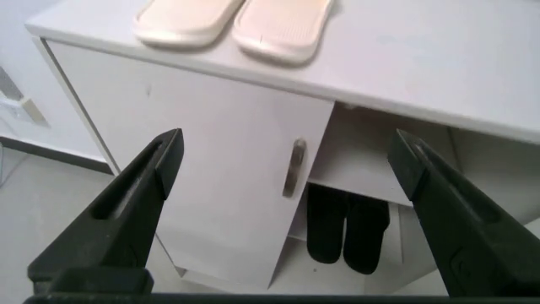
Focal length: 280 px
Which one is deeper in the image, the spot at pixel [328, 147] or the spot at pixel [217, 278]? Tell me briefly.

Looks like the spot at pixel [217, 278].

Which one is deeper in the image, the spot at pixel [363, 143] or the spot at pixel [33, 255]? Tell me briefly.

Looks like the spot at pixel [33, 255].

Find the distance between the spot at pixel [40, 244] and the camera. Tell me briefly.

Looks like 80.9 centimeters.

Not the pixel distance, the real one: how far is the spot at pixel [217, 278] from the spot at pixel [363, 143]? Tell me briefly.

54.6 centimeters or so.

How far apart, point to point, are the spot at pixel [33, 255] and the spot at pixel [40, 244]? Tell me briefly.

Looks like 3.2 centimeters.

